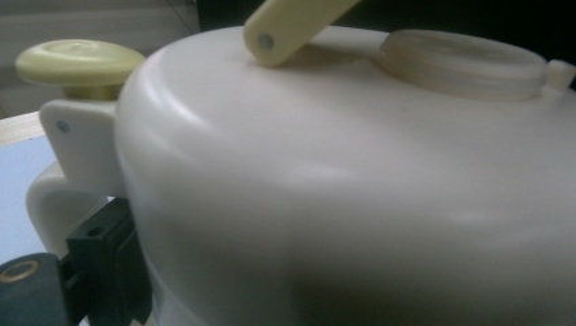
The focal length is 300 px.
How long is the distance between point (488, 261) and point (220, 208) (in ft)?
0.128

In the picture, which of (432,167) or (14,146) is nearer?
(432,167)

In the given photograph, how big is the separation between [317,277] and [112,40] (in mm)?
1416

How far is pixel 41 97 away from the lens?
44.00 inches

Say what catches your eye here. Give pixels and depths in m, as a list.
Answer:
- rounded cream wall (340, 204): 0.043 m

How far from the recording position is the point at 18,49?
100.8 cm

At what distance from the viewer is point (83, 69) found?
0.068m

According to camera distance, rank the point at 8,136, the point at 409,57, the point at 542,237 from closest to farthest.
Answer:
the point at 542,237
the point at 409,57
the point at 8,136

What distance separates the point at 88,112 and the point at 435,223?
78mm

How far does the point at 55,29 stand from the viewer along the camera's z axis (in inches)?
41.24

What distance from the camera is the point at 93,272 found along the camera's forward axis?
0.206 feet

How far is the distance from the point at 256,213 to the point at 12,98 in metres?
1.434

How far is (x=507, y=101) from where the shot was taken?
2.41 inches

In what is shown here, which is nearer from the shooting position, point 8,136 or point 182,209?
point 182,209

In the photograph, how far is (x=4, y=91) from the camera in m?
1.032

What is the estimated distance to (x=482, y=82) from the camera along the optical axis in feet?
0.199

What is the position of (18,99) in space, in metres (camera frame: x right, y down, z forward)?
(-0.986, -0.232, 1.070)

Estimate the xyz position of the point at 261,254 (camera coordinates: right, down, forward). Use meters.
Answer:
(-0.004, 0.014, 0.045)
